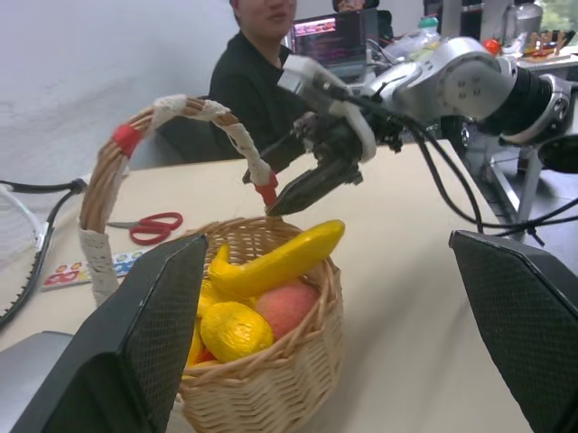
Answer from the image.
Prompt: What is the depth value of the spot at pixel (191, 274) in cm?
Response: 9 cm or so.

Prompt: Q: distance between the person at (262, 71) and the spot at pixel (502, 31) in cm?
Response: Approximately 81 cm.

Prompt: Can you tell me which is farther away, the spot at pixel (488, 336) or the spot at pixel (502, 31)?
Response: Probably the spot at pixel (502, 31).

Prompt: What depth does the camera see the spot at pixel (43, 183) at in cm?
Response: Around 69 cm.

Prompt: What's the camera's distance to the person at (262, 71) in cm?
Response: The person at (262, 71) sits about 92 cm away.

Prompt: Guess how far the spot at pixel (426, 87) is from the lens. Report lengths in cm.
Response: 31 cm or so.

